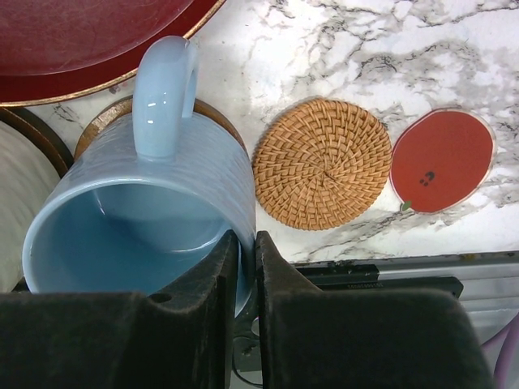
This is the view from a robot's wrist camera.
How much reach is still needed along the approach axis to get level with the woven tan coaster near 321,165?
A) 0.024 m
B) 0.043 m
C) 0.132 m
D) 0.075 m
D)

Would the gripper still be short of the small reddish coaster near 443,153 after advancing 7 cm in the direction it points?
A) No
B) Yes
B)

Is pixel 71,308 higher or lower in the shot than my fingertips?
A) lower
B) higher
A)

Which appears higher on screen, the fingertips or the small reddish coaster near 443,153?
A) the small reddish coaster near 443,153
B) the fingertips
A)

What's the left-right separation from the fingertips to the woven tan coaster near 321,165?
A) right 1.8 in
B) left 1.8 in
A)

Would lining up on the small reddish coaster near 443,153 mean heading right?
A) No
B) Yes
B)

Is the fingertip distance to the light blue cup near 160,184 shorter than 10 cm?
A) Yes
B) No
A)

